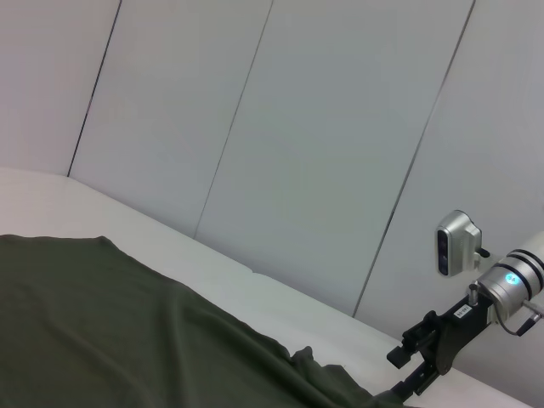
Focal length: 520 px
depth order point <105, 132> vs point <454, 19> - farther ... point <105, 132>
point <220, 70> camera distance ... 1065 mm
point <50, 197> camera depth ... 971 mm
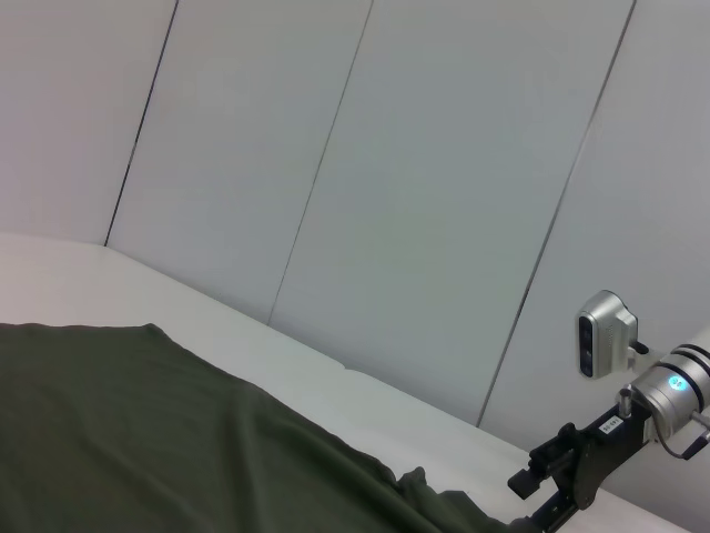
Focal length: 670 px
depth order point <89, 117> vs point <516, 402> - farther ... point <89, 117>
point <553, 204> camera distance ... 900 mm
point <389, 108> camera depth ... 1008 mm
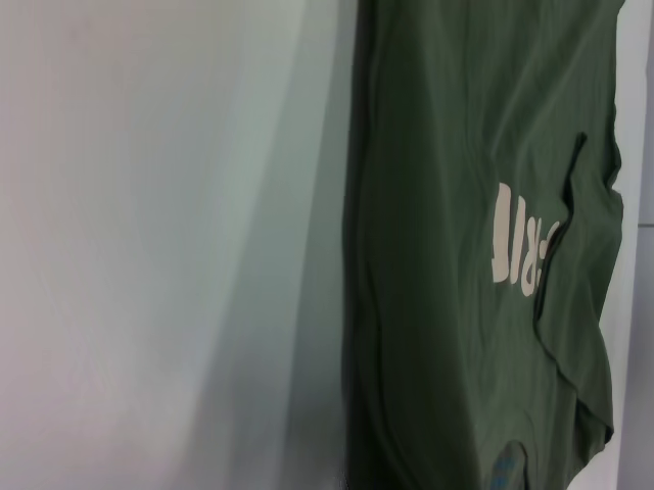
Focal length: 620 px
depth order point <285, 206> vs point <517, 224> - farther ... point <517, 224>
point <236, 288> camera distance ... 164 mm
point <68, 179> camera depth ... 121 mm
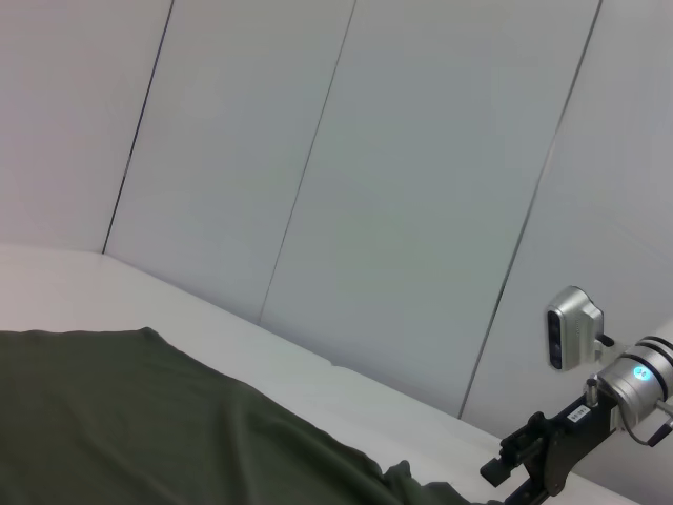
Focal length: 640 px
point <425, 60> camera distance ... 977 mm
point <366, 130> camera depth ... 1015 mm
